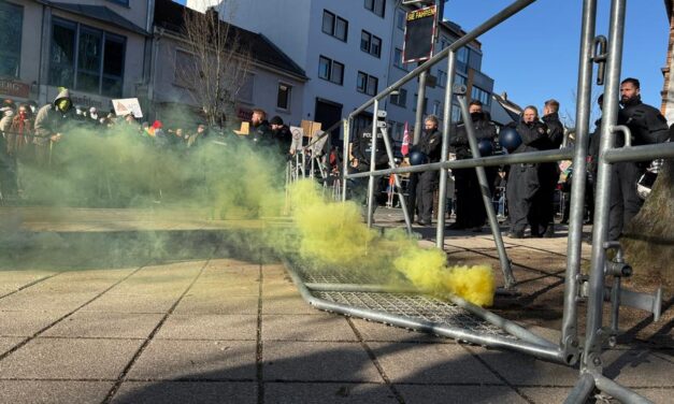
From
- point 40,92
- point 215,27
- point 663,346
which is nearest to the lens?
point 663,346

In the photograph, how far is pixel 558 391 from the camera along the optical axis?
195 cm

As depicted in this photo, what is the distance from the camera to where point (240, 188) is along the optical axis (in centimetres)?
767

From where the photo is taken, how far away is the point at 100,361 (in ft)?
6.92

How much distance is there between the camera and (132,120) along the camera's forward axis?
9.14 metres

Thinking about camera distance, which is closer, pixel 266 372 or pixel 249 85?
pixel 266 372

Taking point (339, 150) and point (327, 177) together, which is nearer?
point (327, 177)

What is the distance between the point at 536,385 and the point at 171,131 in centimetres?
887

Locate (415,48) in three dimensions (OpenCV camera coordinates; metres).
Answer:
(1.32, -2.57, 8.58)

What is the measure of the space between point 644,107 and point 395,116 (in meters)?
30.8

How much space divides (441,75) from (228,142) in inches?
205

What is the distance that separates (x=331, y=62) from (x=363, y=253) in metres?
28.5

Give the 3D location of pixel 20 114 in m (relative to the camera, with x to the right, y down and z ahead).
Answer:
(-5.50, -1.53, 8.90)

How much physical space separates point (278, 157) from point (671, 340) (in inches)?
272

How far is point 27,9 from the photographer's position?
57.2 ft

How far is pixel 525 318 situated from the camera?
2.97m

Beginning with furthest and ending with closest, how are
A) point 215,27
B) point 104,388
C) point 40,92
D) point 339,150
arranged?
point 215,27
point 40,92
point 339,150
point 104,388

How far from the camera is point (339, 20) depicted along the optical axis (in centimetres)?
3216

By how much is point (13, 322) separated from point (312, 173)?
522 cm

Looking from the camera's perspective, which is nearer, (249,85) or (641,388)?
(641,388)

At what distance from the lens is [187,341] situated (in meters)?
2.39

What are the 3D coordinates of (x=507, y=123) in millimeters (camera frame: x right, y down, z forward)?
(2085, -964, 6234)

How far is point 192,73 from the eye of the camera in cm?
2242
